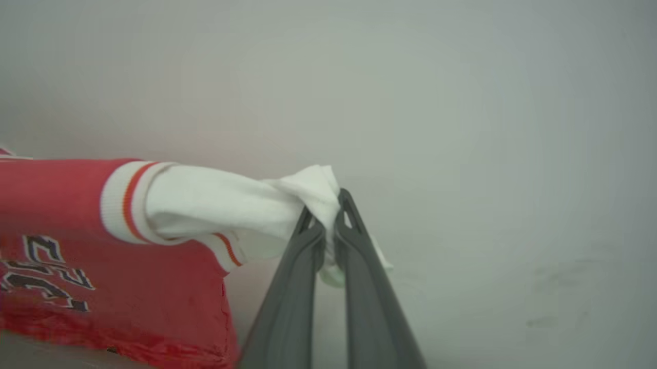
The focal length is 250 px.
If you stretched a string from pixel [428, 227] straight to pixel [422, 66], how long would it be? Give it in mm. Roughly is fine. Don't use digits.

one hundred seventy-three millimetres

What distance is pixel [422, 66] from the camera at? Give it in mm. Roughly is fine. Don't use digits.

two hundred eighteen millimetres

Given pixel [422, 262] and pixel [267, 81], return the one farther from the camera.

pixel [422, 262]

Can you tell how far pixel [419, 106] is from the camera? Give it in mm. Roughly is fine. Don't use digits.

two hundred thirty-one millimetres

